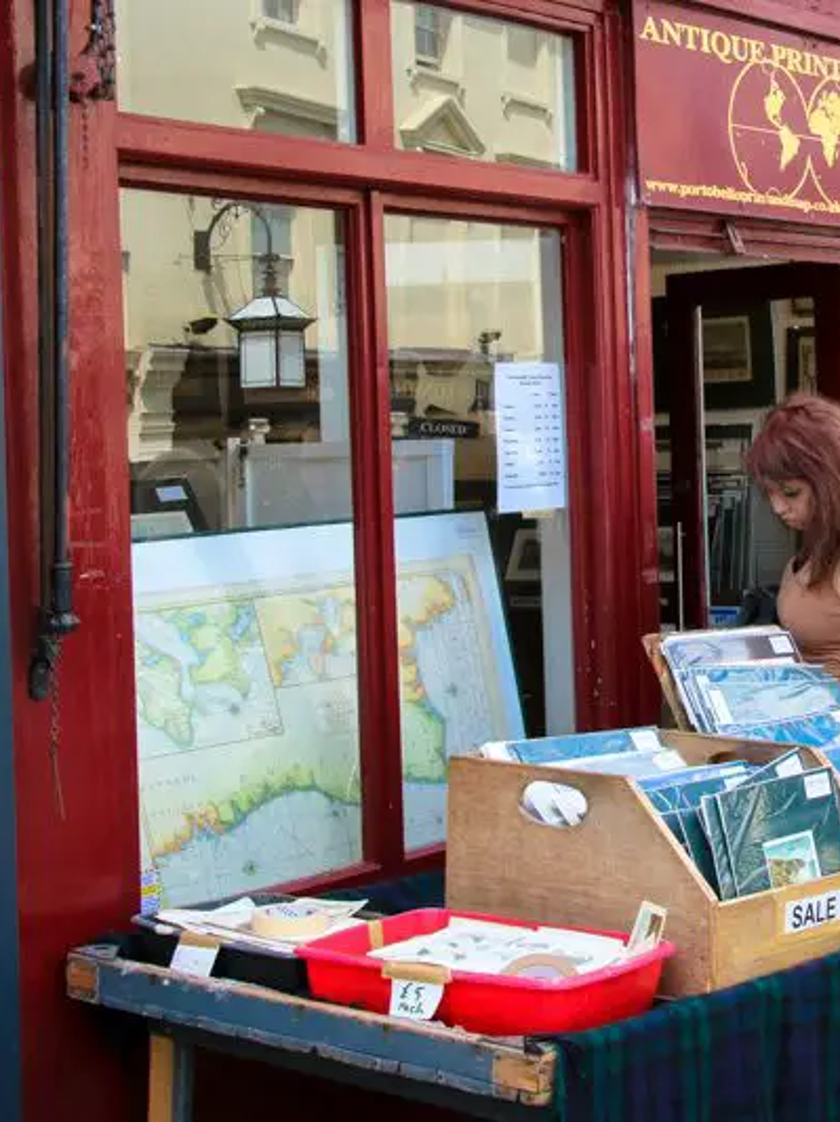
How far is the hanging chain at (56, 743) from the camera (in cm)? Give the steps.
Edge pixels: (54, 668), (61, 820)
Real size ≈ 28.1 cm
Apparent size = √((61 − 54)² + (820 − 668)²) = 152 px
Focal length ≈ 1950 px
Distance from the camera = focal length × real size / apparent size = 1950 × 28.1 / 152 = 360.5 cm
